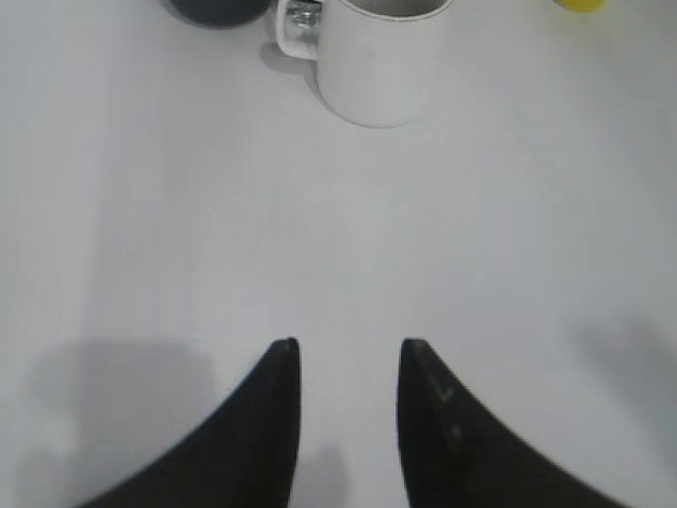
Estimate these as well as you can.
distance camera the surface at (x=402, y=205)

34.0cm

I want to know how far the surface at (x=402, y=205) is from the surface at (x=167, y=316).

15.7cm

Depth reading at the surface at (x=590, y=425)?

27.6cm

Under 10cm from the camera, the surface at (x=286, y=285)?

no

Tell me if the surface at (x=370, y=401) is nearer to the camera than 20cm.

no

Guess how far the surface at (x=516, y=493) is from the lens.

6.5cm

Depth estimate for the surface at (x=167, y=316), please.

29.2cm

